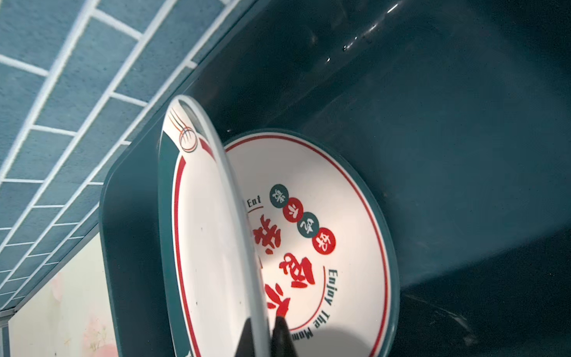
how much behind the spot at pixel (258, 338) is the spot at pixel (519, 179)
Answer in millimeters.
Approximately 79 mm.

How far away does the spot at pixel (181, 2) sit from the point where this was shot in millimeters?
Approximately 193 mm.

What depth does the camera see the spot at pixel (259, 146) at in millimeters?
Approximately 209 mm.

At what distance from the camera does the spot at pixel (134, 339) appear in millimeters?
Approximately 224 mm.

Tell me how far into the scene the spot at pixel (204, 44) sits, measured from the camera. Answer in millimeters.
Approximately 232 mm.

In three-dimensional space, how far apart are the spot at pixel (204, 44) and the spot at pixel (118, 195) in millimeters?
Approximately 161 mm.

